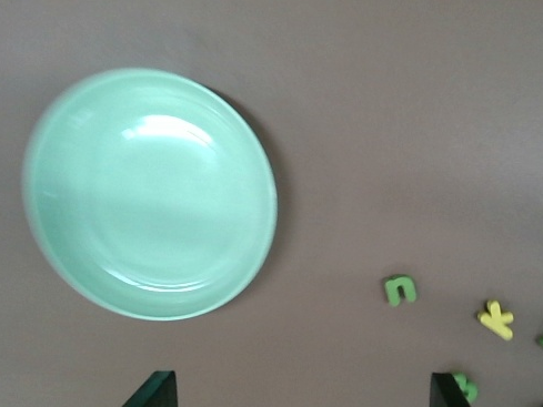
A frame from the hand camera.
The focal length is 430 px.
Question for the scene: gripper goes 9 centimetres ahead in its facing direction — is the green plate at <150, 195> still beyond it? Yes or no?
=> yes
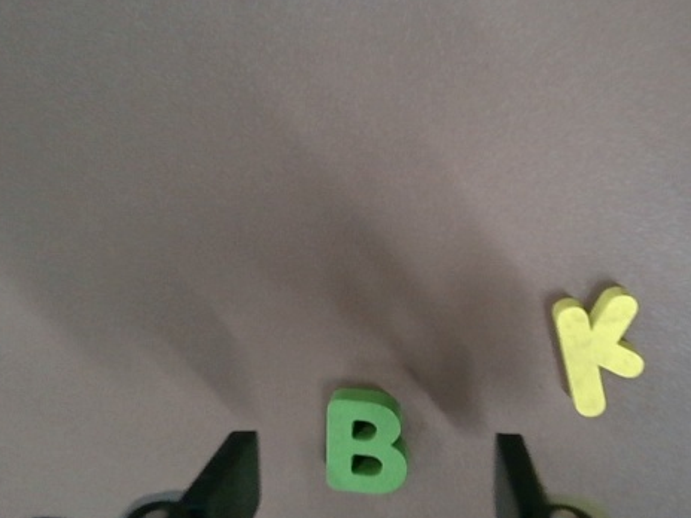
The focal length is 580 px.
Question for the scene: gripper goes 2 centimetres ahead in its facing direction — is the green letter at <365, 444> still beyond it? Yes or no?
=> no
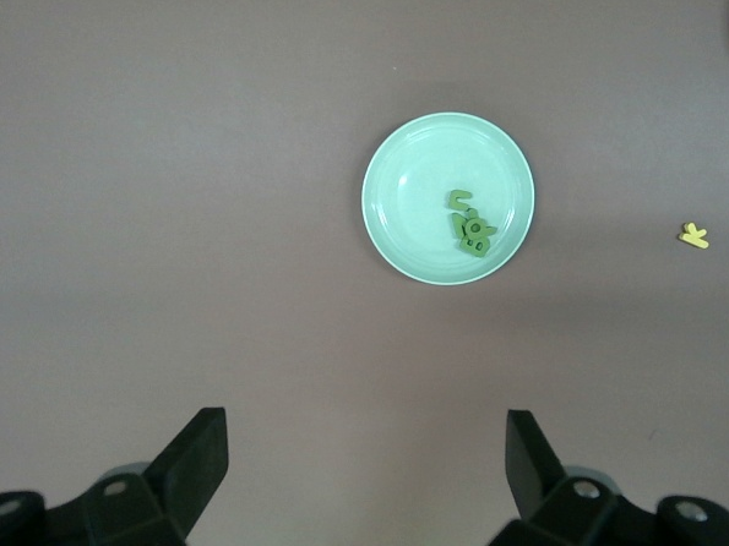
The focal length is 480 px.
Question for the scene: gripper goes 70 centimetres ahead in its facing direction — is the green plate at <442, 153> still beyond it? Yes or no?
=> no
